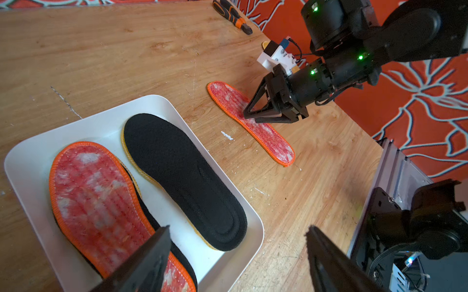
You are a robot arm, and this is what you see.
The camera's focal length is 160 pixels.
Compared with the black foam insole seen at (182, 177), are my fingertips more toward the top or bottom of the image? bottom
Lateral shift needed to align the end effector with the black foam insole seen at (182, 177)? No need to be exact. left: 3 inches
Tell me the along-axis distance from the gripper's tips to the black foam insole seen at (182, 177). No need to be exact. approximately 5 inches
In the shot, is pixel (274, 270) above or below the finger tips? below
